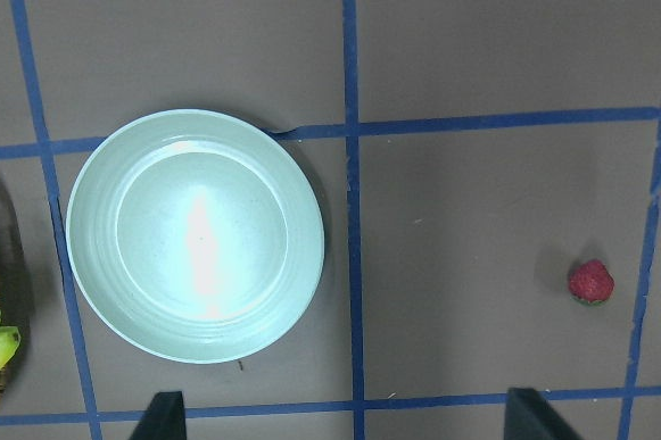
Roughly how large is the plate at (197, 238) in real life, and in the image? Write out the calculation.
True span ~ 19.6 cm
Edge pixels: (66, 237), (323, 237)
Apparent span = 323 - 66 = 257 px
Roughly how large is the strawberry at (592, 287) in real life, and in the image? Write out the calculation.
True span ~ 3.2 cm
Edge pixels: (579, 266), (602, 301)
Apparent span = sqrt((602 - 579)**2 + (301 - 266)**2) = 42 px
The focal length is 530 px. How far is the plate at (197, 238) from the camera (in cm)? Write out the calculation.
Depth = focal length * true span / apparent span = 530 * 19.6 / 257 = 40.4 cm
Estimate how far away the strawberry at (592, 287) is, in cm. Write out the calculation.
Depth = focal length * true span / apparent span = 530 * 3.2 / 42 = 40.4 cm
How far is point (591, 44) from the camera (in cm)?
38.7
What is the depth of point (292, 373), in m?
0.462
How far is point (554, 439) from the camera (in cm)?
11.5
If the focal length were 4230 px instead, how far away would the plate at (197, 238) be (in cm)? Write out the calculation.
Depth = focal length * true span / apparent span = 4230 * 19.6 / 257 = 322.6 cm
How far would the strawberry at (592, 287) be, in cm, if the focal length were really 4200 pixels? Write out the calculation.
Depth = focal length * true span / apparent span = 4200 * 3.2 / 42 = 320.0 cm
